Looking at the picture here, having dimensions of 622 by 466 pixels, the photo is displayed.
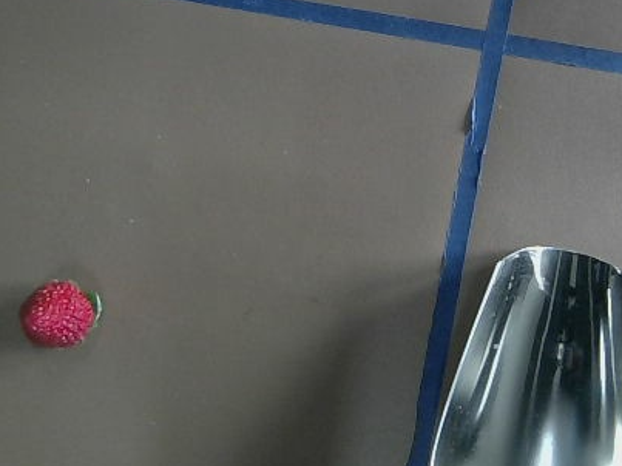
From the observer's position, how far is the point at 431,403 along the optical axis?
1.109 feet

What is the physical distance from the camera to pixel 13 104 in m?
0.368

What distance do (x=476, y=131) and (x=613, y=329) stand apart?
11.0 cm

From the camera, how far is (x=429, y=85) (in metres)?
0.340

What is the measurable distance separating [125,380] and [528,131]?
0.751ft

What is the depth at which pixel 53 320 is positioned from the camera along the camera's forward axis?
0.334 m

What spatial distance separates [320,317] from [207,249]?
0.064 m

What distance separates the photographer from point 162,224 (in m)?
0.357

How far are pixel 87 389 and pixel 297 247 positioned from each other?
0.124 m

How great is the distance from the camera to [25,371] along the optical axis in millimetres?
365

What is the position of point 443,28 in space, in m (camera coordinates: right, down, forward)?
(0.064, -0.100, 0.340)

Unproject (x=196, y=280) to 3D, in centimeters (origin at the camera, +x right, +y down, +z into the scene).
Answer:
(-5.5, 2.3, 35.4)

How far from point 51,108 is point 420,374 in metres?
0.224

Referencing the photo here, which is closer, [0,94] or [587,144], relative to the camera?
[587,144]

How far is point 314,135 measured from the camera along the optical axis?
34.7 centimetres

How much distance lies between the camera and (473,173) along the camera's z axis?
33.7 centimetres

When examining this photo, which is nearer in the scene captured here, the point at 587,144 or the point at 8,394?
the point at 587,144

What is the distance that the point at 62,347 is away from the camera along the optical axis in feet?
1.190

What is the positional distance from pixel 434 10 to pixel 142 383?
23.0 cm

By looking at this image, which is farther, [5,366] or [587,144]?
[5,366]

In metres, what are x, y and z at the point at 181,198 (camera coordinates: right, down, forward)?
(-0.063, -0.017, 0.356)
